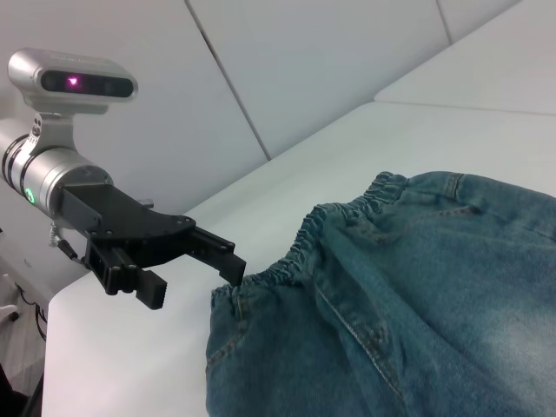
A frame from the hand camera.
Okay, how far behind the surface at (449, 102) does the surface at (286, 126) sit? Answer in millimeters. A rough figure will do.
153 millimetres

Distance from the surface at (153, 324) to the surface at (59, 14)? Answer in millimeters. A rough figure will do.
417 millimetres

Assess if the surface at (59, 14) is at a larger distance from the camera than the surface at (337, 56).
No

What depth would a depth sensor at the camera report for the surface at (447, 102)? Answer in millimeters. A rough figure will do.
701 millimetres

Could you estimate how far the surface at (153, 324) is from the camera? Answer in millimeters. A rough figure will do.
557 millimetres

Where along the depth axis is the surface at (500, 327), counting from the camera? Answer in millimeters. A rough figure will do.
321 millimetres

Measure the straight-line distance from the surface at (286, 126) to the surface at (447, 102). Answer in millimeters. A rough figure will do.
259 millimetres

